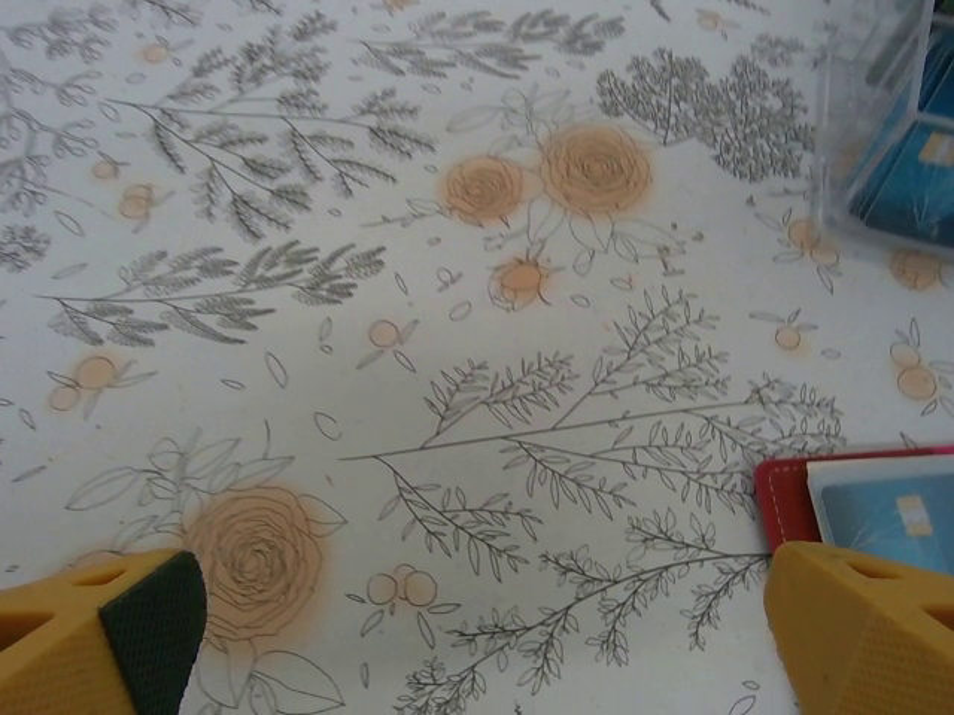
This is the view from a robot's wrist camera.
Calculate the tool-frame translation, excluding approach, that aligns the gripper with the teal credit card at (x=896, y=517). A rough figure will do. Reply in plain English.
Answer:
Shift 0.12 m right and 0.04 m down.
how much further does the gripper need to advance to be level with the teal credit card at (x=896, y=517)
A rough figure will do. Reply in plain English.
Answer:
0.06 m in the pointing direction.
